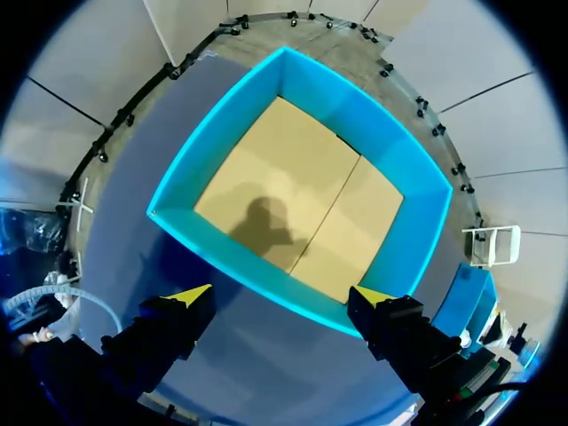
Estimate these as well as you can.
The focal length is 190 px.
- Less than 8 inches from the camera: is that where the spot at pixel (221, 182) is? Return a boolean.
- False
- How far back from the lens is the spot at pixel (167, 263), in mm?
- Its depth is about 310 millimetres.
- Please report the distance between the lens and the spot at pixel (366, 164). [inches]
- Depth: 13.9 inches.
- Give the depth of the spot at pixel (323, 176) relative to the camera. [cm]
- Roughly 34.2 centimetres.
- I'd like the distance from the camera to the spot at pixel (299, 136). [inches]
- Its depth is about 13.2 inches.
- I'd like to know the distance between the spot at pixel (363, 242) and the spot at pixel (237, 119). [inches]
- I get 12.8 inches.
